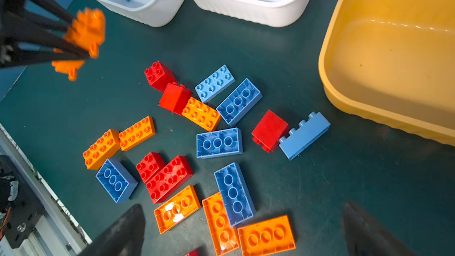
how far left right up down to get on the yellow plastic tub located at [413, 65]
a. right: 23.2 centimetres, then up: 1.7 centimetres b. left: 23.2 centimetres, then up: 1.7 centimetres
a. right: 23.2 centimetres, then up: 1.7 centimetres
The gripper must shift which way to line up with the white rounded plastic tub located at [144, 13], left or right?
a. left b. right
a. left
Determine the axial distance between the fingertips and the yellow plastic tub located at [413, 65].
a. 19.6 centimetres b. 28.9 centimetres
a. 19.6 centimetres
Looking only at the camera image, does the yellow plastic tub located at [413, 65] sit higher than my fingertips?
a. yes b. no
a. yes
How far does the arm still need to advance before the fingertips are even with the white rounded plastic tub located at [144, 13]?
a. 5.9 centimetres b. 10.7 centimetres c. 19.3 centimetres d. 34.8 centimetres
d. 34.8 centimetres
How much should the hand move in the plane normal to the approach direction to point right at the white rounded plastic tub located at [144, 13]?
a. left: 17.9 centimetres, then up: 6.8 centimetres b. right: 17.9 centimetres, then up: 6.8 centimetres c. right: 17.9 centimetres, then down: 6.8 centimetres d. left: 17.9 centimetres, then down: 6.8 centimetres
a. left: 17.9 centimetres, then up: 6.8 centimetres
